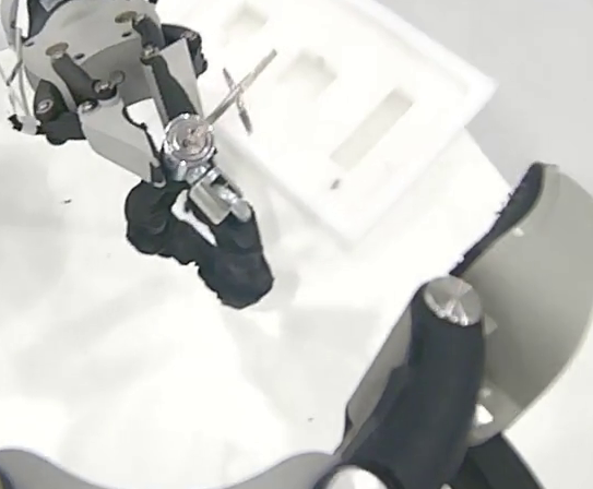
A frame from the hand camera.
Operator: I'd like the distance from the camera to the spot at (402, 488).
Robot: 6.9 centimetres
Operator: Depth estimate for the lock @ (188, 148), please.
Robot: 18.7 centimetres
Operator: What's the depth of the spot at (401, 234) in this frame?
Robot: 52.5 centimetres
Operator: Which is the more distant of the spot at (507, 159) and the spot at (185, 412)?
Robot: the spot at (507, 159)
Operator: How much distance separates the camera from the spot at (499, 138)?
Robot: 115.6 centimetres
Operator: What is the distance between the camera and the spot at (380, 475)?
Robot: 6.9 centimetres
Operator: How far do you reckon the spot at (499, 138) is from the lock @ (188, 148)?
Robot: 108.6 centimetres
